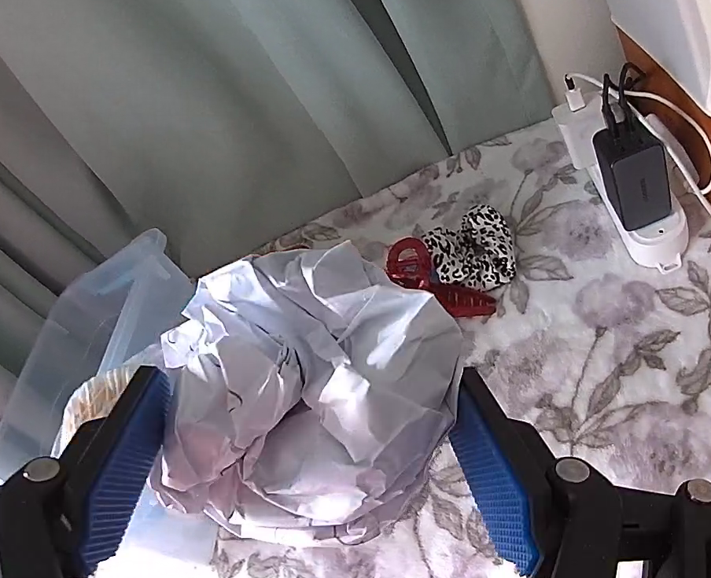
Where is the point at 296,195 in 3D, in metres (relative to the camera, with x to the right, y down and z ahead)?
(-0.067, -0.108, 0.548)

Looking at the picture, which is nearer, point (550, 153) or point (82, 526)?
point (82, 526)

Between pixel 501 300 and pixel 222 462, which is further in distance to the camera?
pixel 501 300

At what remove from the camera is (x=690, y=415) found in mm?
235

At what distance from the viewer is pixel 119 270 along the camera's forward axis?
1.528ft

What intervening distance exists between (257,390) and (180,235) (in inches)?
21.08

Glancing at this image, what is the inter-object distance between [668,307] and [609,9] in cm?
26.3

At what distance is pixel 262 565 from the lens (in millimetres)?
333

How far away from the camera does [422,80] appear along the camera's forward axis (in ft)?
1.397

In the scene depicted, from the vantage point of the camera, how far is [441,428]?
0.353 ft

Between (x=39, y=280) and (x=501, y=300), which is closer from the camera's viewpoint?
(x=501, y=300)

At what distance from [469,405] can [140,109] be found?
456 millimetres

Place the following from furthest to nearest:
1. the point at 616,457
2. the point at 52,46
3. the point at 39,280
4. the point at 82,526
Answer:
the point at 39,280, the point at 52,46, the point at 616,457, the point at 82,526

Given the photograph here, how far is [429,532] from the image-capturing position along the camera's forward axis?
28.8 cm

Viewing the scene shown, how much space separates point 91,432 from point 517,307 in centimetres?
33.0

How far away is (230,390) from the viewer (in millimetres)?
104

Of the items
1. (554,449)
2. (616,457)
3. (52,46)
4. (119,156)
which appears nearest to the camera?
(616,457)

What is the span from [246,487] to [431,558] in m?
0.223

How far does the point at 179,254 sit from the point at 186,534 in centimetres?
39.1

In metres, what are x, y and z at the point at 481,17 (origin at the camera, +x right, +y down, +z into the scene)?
(0.123, -0.244, 0.384)

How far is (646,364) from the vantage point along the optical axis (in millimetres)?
272

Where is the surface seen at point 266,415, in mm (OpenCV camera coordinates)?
(-19, 28, 104)

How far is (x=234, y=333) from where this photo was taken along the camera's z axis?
0.116 metres
